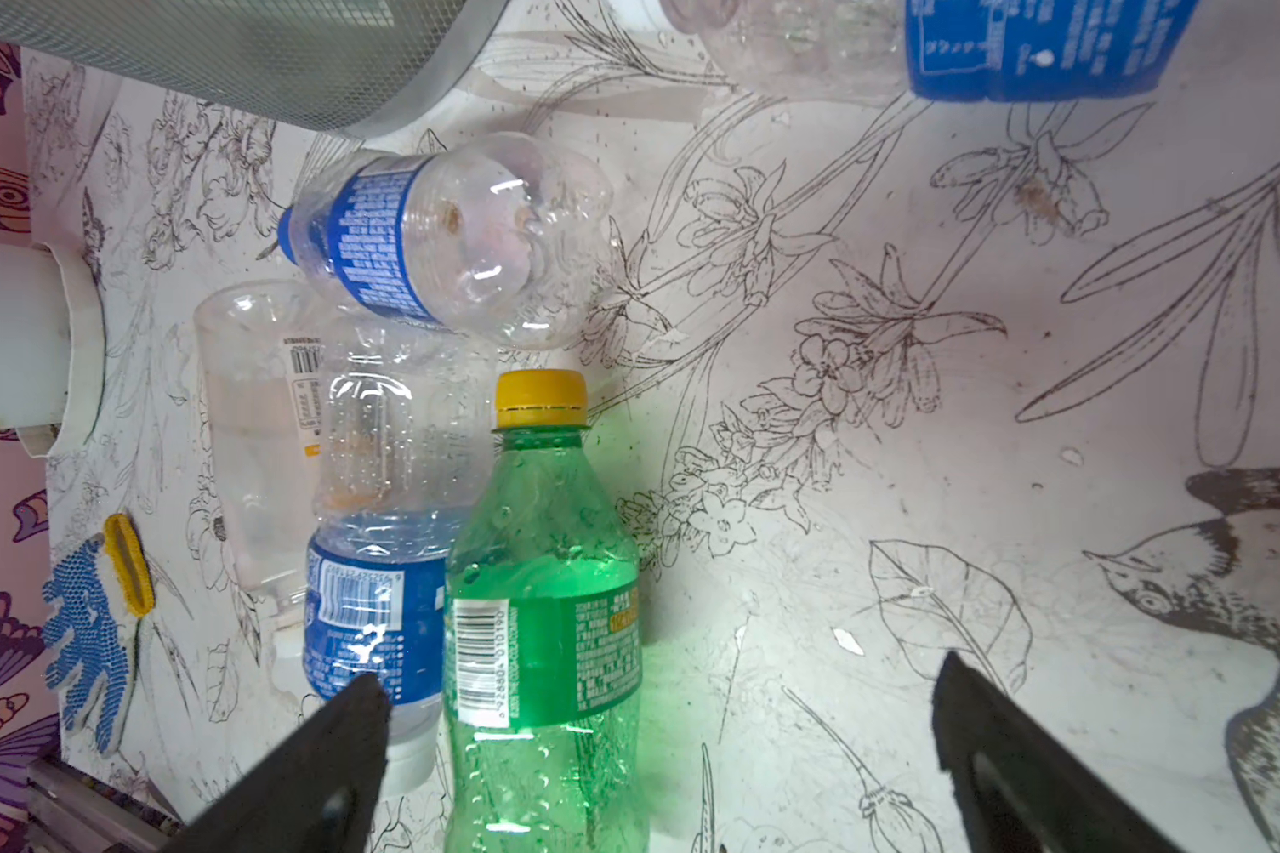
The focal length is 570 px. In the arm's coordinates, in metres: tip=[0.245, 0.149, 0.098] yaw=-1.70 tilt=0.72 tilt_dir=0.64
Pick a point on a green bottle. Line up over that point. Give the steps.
Green bottle: pixel (543, 630)
Where the gripper would land: (821, 572)
Offset right in the image ≈ -0.064 m
Offset up in the image ≈ -0.013 m
Image right, in the arm's axes = (cos(yaw), sin(yaw)) = (cos(-1.70), sin(-1.70)) = (-0.129, -0.992)
Image up, in the arm's axes = (-sin(yaw), cos(yaw)) = (0.992, -0.129)
Move = offset right · image right + offset up · image up = -0.064 · (-0.129, -0.992) + (-0.013) · (0.992, -0.129) = (-0.005, 0.065) m
New position = tip + move = (0.245, 0.149) + (-0.005, 0.065) = (0.240, 0.214) m
Length of the move = √((-0.005)² + 0.065²) = 0.065 m
Lined up before moving (within 0.02 m)? 0.065 ≥ 0.02, so no
